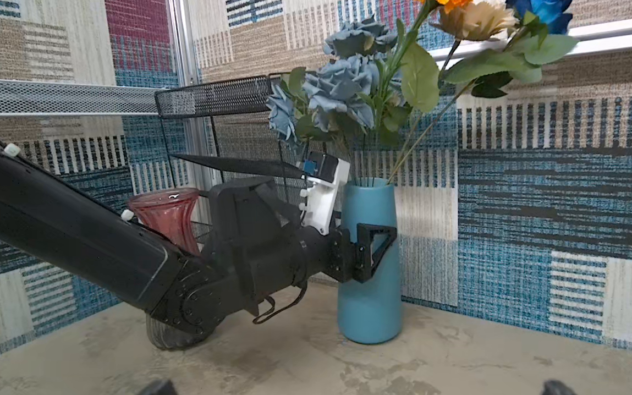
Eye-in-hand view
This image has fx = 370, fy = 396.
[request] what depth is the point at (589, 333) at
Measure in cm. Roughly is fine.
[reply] 51 centimeters
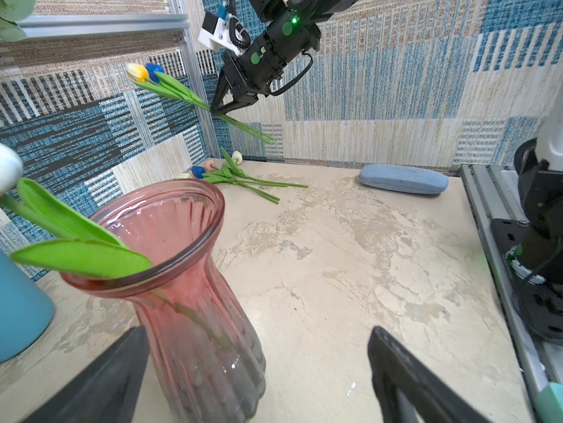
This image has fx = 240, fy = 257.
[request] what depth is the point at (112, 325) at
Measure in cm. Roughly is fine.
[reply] 33 centimeters
